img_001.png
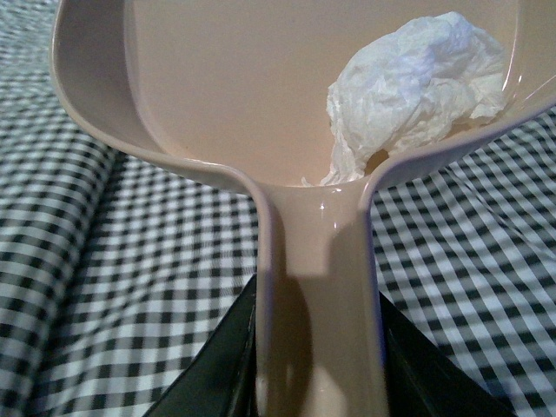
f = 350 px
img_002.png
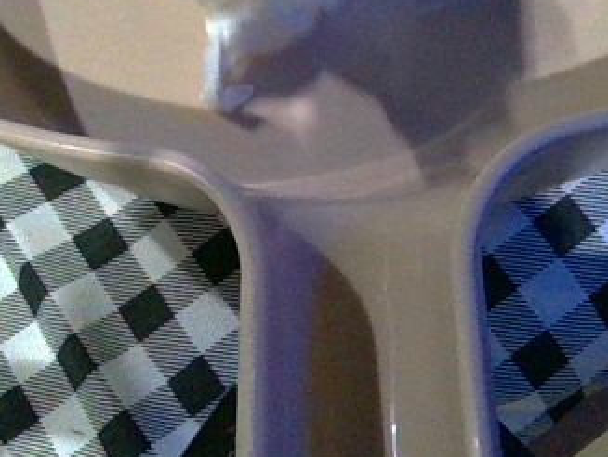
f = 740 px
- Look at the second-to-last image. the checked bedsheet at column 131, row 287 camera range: 0.327 metres.
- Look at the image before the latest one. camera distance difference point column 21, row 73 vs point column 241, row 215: 0.169 metres.
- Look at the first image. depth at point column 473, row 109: 0.133 metres.
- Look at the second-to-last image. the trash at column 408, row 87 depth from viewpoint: 0.128 metres.
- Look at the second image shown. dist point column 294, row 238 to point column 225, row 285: 0.064 metres.
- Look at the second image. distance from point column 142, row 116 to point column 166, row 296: 0.041 metres.
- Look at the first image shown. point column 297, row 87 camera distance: 0.174 metres.
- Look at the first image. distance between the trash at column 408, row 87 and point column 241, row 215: 0.276 metres.
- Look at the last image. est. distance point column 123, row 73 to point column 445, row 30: 0.073 metres.
